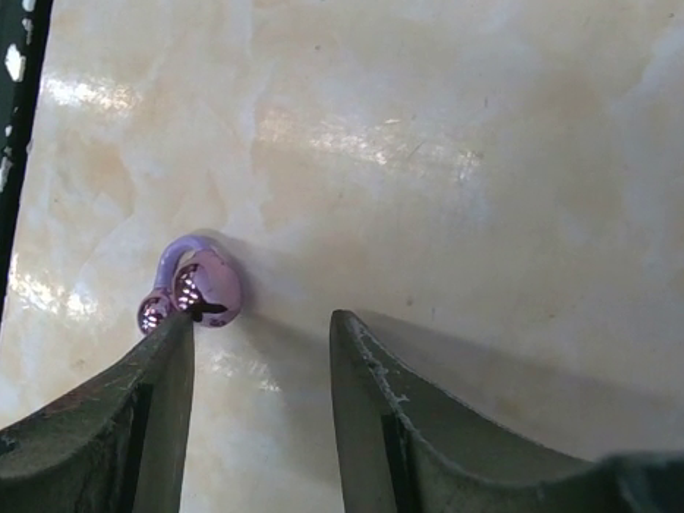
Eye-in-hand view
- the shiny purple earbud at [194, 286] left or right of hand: left
